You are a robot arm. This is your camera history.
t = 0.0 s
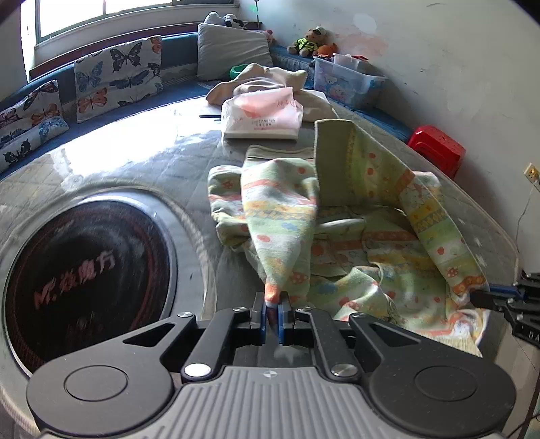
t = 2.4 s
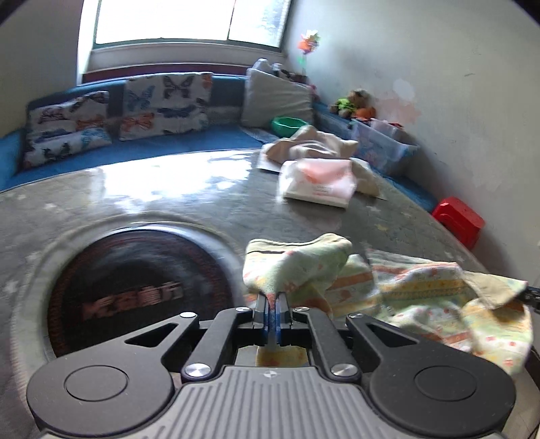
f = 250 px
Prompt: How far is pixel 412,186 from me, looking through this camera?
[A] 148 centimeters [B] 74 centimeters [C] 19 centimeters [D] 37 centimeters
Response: A

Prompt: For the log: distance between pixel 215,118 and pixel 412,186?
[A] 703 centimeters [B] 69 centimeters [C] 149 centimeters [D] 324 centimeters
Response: C

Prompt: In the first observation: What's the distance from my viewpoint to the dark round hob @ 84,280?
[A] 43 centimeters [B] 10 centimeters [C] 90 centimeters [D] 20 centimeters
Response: D

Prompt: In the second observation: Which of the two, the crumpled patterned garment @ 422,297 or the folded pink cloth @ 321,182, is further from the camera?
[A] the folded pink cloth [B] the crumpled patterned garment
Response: A

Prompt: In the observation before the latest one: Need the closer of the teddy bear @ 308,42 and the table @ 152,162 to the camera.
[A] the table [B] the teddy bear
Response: A

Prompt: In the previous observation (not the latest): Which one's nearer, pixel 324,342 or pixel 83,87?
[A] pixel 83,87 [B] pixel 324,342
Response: B

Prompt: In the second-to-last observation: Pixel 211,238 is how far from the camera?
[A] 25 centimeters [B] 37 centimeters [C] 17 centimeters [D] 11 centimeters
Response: A

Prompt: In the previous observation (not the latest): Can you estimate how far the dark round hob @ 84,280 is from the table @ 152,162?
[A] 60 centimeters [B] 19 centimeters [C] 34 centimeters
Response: B

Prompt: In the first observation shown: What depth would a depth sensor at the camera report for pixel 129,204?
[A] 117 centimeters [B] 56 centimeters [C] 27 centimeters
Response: C

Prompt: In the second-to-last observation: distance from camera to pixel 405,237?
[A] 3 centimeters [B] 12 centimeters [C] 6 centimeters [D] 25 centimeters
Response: D

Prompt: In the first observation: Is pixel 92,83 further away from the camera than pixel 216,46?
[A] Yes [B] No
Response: B

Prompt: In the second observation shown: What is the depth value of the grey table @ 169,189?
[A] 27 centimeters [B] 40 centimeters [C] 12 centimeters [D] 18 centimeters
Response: B

